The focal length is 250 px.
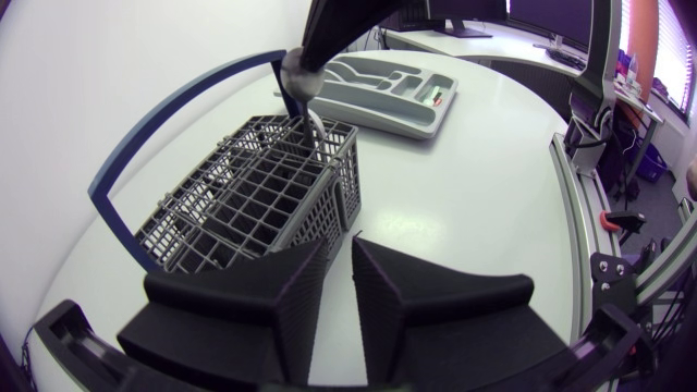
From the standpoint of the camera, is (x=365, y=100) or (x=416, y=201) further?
(x=365, y=100)

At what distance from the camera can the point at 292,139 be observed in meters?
0.244

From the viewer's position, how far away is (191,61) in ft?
1.866

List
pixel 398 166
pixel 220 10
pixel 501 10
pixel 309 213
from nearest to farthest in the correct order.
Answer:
1. pixel 309 213
2. pixel 398 166
3. pixel 220 10
4. pixel 501 10

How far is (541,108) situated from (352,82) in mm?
530

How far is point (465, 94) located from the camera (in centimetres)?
53.8

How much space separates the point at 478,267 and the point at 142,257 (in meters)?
0.330

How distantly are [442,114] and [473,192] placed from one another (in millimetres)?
171

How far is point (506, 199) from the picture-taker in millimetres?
296

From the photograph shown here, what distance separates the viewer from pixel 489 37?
110.1cm

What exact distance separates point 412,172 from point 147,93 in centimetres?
65.5

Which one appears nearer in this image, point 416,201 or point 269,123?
point 269,123

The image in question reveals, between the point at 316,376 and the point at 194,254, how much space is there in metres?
0.158

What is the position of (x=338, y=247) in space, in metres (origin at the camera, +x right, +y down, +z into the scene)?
(0.000, 0.080, 0.273)

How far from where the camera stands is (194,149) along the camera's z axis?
50.4 cm

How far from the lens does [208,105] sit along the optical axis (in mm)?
674

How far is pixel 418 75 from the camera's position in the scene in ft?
1.755

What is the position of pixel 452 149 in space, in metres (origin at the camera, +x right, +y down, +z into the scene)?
(0.195, -0.048, 0.388)

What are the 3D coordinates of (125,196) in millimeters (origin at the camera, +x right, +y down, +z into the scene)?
(-497, 44, 418)

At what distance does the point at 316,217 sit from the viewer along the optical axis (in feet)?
0.658

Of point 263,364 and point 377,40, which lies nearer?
point 263,364

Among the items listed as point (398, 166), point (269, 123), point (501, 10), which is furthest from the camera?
point (501, 10)

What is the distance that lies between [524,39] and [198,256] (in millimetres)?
1999
